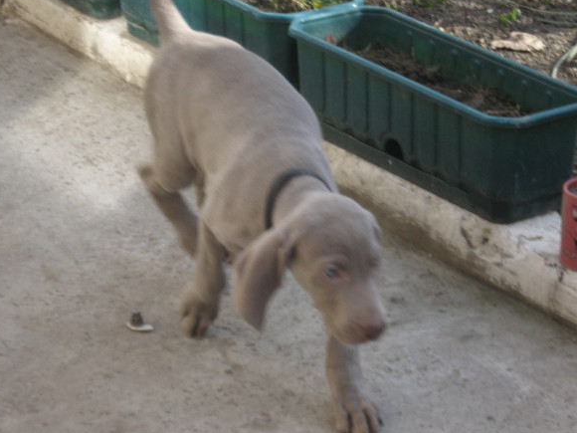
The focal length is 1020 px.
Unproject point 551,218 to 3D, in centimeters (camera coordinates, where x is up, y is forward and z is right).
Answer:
(-1, 364, 94)

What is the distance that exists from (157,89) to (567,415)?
164 centimetres

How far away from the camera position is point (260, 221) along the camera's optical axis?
2758mm

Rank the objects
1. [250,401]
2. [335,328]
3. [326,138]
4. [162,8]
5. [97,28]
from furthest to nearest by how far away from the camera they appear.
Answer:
[97,28]
[326,138]
[162,8]
[250,401]
[335,328]

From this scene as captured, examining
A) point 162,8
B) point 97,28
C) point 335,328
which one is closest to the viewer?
point 335,328

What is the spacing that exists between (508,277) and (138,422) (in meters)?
1.41

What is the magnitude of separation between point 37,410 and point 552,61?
270 cm

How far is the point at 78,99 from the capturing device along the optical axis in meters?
4.99

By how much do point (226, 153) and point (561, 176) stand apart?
1.33 m

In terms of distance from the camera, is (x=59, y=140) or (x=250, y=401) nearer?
(x=250, y=401)

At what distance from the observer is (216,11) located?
4.55 m

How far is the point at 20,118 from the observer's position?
479 centimetres

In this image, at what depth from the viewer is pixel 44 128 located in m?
4.70

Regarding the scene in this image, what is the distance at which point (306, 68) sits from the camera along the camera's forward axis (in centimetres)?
417

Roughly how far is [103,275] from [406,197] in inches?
46.6

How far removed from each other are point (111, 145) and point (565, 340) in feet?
7.28

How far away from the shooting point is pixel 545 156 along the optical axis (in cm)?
353

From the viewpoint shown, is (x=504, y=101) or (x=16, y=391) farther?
(x=504, y=101)

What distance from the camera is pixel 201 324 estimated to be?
331 cm

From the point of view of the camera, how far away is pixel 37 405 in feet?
9.79

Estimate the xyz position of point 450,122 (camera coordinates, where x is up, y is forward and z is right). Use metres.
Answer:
(0.33, 3.62, 0.57)

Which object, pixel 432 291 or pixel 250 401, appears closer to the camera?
pixel 250 401

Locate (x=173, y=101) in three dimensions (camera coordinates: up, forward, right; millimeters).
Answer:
(371, 3277, -369)
